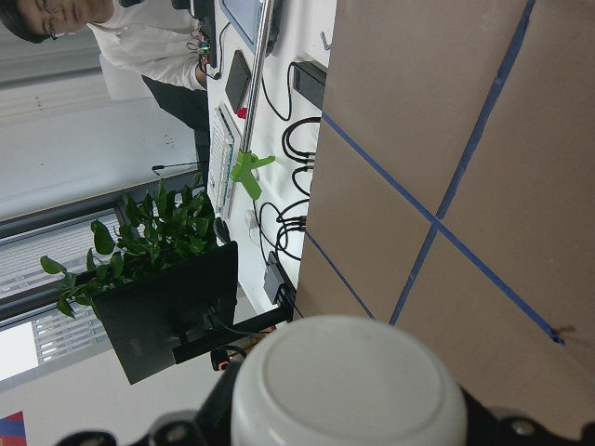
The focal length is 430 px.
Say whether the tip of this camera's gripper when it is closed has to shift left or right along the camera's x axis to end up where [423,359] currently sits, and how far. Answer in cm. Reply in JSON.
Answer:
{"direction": "right", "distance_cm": 2.7}

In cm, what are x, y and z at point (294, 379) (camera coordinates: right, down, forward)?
(-0.1, 4.5, 12.5)

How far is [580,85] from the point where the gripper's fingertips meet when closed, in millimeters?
281

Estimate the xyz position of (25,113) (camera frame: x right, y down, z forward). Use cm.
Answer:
(-195.6, -78.1, 307.5)

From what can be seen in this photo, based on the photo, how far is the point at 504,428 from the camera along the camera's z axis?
104 mm

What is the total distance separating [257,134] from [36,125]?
9.360 ft

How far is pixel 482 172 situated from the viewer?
0.400m

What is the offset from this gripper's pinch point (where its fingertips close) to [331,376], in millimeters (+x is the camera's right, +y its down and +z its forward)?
(-2, -13, -34)

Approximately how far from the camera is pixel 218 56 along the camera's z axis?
1084mm

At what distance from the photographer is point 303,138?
2.574 feet

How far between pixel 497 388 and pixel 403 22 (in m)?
0.400

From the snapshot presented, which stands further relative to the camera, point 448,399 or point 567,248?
point 567,248

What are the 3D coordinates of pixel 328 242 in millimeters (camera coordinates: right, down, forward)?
(48, 33, 718)

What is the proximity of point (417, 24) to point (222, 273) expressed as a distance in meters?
0.731

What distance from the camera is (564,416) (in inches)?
15.89

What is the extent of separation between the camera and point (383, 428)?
0.364ft

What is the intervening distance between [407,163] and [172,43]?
1209 millimetres

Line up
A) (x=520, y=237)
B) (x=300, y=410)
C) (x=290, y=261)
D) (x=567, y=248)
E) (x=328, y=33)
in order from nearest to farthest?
(x=300, y=410) < (x=567, y=248) < (x=520, y=237) < (x=328, y=33) < (x=290, y=261)

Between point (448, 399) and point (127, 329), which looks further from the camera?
point (127, 329)

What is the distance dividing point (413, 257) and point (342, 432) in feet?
1.446

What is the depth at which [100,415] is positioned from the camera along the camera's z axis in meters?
2.208

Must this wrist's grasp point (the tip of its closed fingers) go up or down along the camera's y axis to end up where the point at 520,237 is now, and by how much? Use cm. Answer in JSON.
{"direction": "up", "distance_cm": 4.5}

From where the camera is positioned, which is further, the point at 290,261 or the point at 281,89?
the point at 290,261

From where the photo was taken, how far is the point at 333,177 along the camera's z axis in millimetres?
639

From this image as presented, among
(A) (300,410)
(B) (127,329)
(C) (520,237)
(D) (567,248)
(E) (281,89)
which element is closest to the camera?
(A) (300,410)

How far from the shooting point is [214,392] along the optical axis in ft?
0.420

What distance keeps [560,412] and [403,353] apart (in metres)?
0.373
